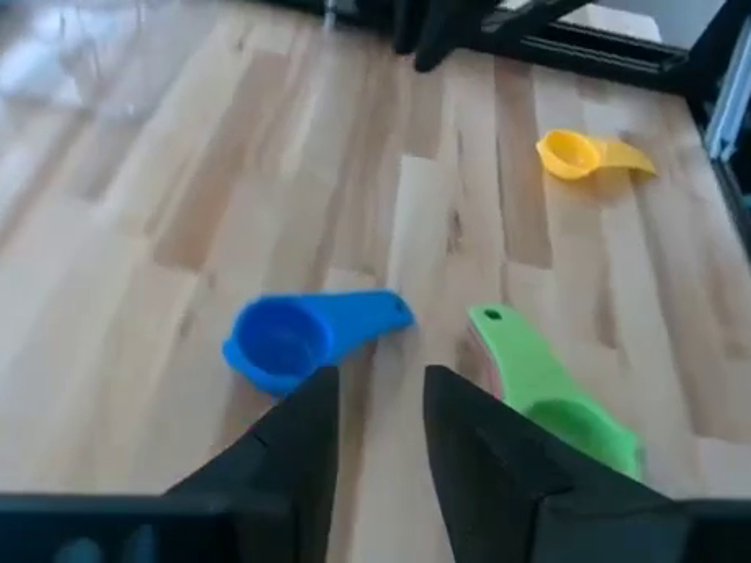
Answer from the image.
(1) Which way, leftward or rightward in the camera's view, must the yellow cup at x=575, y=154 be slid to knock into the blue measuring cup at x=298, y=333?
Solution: Leftward
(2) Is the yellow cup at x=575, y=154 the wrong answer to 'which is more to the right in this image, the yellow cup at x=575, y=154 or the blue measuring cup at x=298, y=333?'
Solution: No
